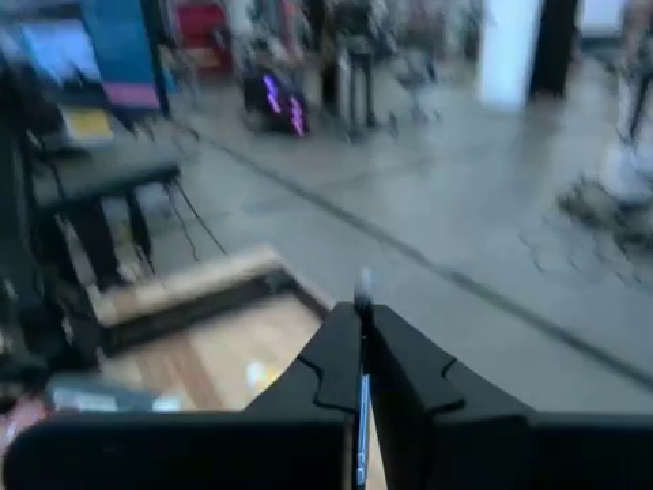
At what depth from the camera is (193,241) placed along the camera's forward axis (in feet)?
9.169

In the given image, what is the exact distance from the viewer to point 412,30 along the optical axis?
5422 mm

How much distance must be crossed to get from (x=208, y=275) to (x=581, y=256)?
8.070 feet

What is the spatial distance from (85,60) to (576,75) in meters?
6.435

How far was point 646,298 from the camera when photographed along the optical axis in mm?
2214

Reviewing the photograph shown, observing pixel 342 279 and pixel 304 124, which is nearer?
pixel 342 279

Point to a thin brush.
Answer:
(363,396)

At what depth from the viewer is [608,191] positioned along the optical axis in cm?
311.5

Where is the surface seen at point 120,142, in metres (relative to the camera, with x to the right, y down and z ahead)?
(-0.537, -0.267, 1.143)

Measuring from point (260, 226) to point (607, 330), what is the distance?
6.696 ft

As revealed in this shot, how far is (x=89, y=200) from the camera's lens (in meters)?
0.894

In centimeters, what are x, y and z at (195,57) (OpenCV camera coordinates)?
(-168.5, -239.7, 564.3)

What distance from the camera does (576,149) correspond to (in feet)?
14.547

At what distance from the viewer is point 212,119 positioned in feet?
18.128

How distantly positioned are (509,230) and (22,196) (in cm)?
284.5

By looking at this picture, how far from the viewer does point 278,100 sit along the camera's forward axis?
4.905 meters

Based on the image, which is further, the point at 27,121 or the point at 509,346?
the point at 509,346

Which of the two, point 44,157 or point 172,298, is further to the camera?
point 44,157
